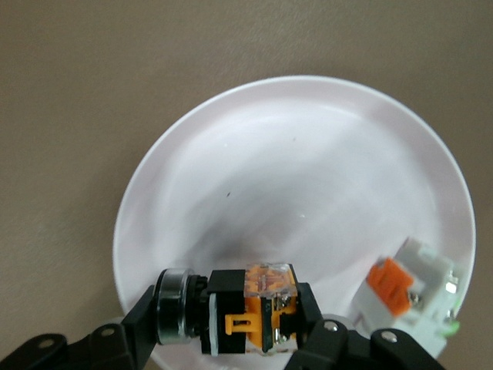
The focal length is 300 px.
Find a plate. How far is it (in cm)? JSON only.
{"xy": [312, 173], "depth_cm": 16.0}
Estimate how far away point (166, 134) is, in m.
0.14
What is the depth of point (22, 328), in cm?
17.7
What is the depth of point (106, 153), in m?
0.16
